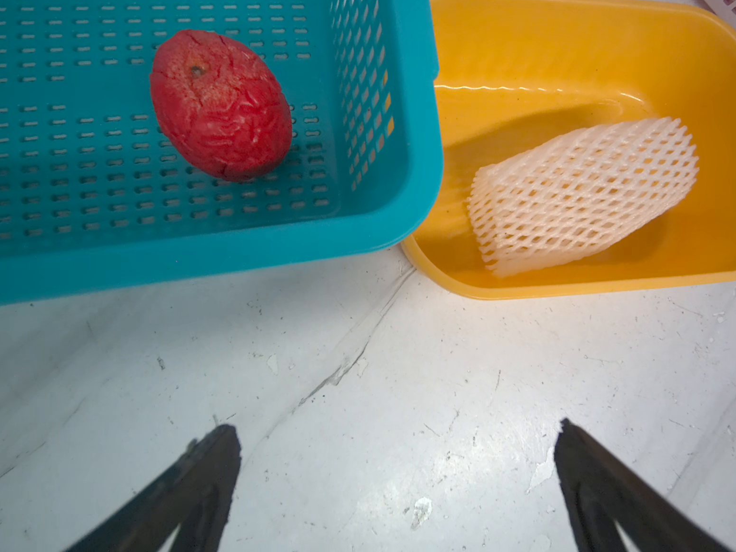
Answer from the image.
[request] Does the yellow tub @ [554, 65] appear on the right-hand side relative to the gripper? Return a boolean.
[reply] True
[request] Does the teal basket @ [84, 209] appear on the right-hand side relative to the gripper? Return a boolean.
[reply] False
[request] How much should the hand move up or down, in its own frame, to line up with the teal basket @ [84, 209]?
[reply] 0.026 meters up
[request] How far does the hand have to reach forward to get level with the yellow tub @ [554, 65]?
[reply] ~0.204 meters
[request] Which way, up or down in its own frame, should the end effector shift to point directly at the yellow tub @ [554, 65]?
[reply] Up
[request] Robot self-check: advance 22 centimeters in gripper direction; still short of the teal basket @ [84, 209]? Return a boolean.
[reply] False
